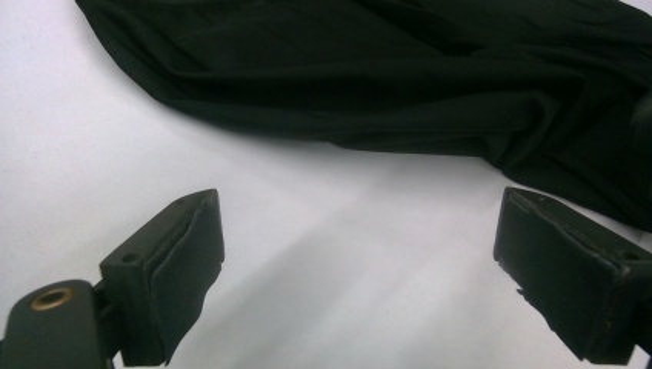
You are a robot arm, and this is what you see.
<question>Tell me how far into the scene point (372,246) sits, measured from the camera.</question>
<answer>6.0 inches</answer>
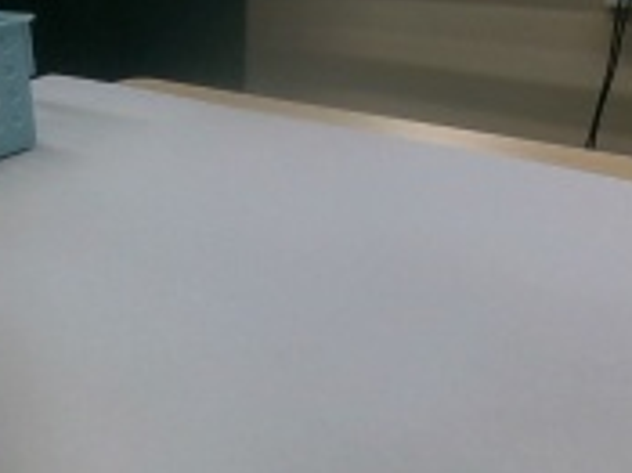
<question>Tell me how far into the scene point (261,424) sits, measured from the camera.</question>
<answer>9.8 inches</answer>
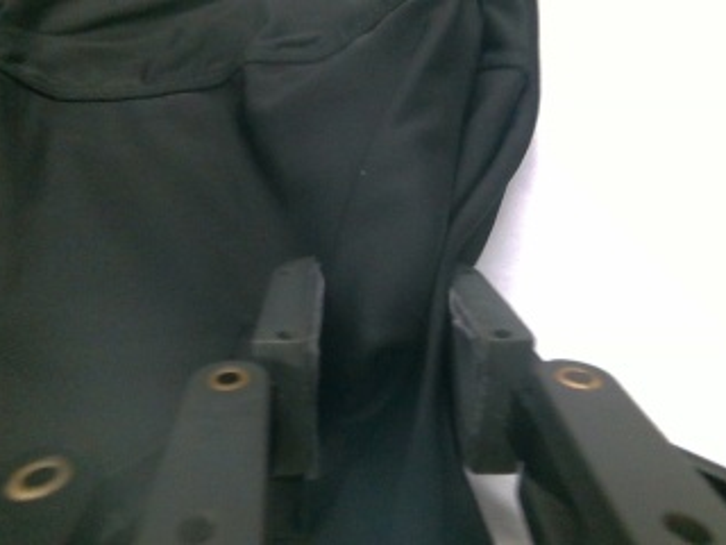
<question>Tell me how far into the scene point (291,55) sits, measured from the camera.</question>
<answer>6.9 inches</answer>
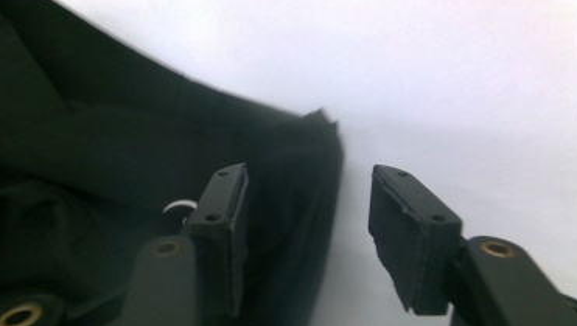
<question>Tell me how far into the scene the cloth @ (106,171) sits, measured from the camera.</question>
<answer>6.6 inches</answer>
